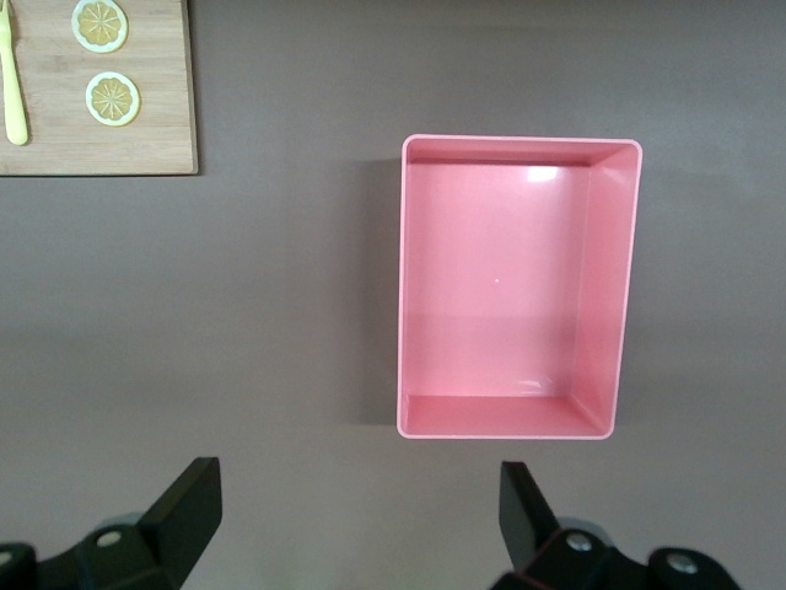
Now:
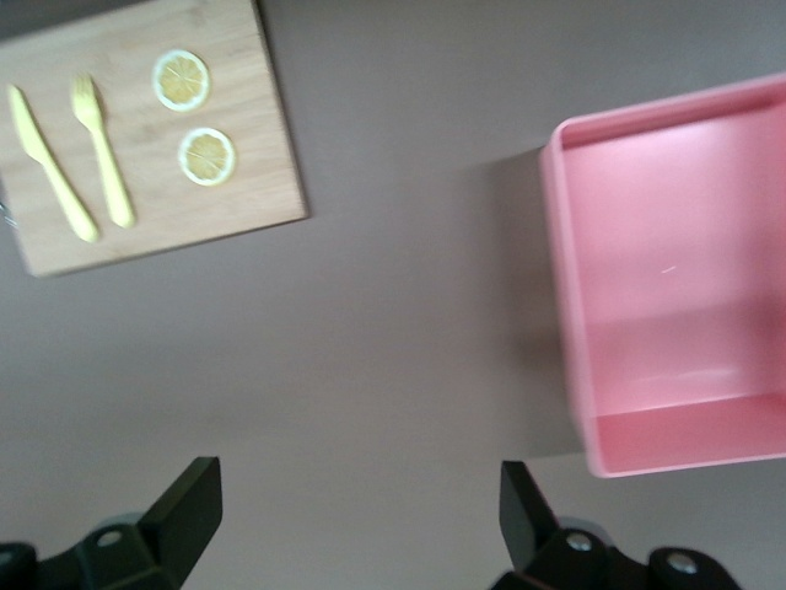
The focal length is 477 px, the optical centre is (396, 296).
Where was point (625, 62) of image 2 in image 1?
[487, 102]
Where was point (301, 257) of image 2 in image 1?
[186, 209]
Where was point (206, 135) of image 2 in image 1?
[115, 79]
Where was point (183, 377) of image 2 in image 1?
[52, 300]
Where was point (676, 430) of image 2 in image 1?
[476, 413]
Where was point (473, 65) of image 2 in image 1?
[364, 75]
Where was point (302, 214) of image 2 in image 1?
[193, 170]
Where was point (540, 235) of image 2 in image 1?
[397, 231]
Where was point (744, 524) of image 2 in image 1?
hidden
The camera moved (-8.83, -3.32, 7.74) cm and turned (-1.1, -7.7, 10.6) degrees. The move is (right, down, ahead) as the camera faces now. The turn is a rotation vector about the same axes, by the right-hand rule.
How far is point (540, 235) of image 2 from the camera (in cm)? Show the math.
Match in image 1: (397, 231)
Lens distortion: small
Without the rotation = (397, 231) rotated by (1.1, 7.7, -10.6) degrees = (448, 216)
Parallax in x = 448 − 540 = -92 px
Pixels from centre = 448 − 396 = 52 px
Depth = (focal length × move right − pixels from centre × move ahead) ÷ parallax = (477 × (-8.83) − 52 × 7.74) ÷ (-92) = (-4211.91 − 402.48) ÷ (-92) = -4614.39 ÷ (-92) = 50.2 cm
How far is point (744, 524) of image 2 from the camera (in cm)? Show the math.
Match in image 1: hidden, so can't triangulate
Depth ≈ 53.8 cm
